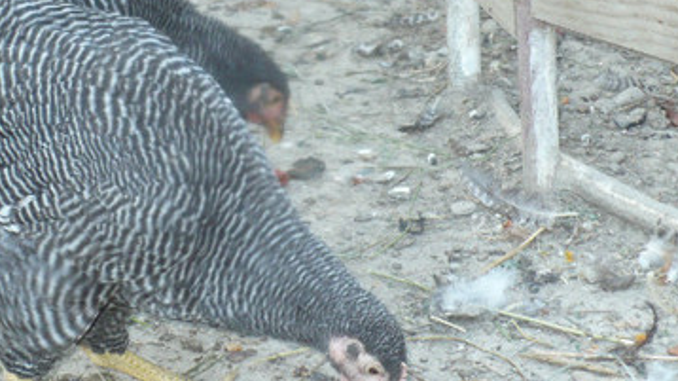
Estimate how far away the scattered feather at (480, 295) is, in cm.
314.7
